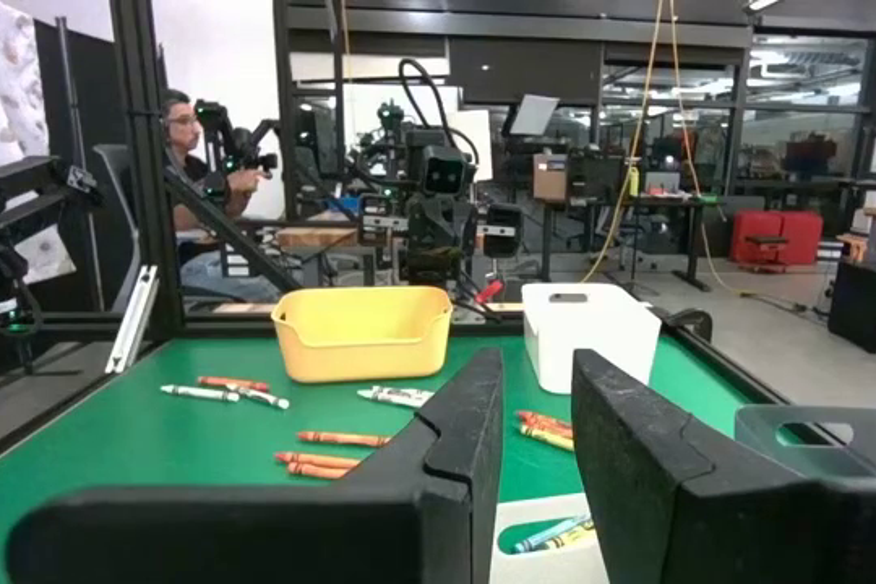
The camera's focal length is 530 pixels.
To head to the orange crayon at (289, 456), should the blue crayon at (526, 545) move down or up in the image? Format: JSON
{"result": "up"}
Given the location of the blue crayon at (526, 545), what camera-frame translation (left/right, up/down, forward/back) would bring the yellow-green crayon at (576, 534) to it? Measure in mm. Count left and down and forward as positive. Format: JSON
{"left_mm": 35, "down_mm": 2, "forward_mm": -11}
Moving the blue crayon at (526, 545) toward the orange crayon at (289, 456): is that a move to the left or to the right in this view? Format: JSON
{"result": "left"}
